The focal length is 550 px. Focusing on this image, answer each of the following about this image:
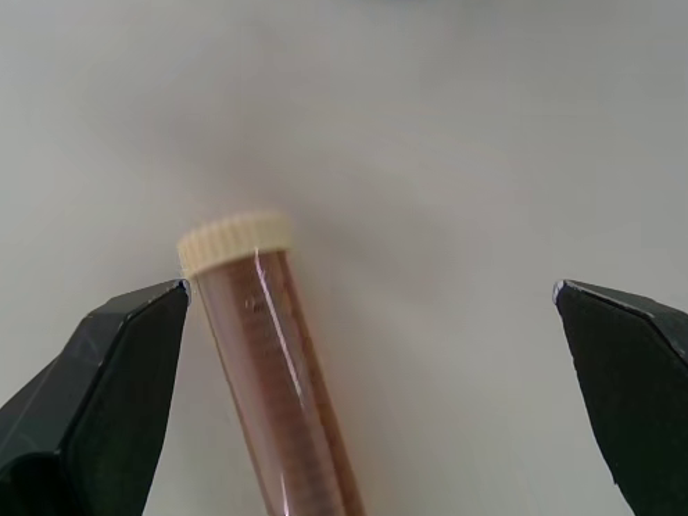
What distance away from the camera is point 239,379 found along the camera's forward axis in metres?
0.170

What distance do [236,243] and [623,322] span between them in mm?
116

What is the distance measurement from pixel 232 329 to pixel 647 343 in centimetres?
12.2

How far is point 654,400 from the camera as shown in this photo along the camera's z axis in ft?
0.244

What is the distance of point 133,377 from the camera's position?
0.073 m

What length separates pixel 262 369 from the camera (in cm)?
16.7

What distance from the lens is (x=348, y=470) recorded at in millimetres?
170

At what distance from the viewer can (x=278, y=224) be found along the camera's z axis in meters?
0.177

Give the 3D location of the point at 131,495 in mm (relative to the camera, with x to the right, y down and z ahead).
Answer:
(-29, 32, 71)

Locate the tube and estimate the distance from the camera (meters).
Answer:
(282,397), 0.166 meters

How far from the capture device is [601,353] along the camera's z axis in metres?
0.089

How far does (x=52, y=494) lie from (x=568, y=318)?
0.085 metres

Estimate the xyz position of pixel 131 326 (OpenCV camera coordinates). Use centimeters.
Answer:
(-2.9, 0.9, 7.4)

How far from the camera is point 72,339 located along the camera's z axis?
7.3 centimetres
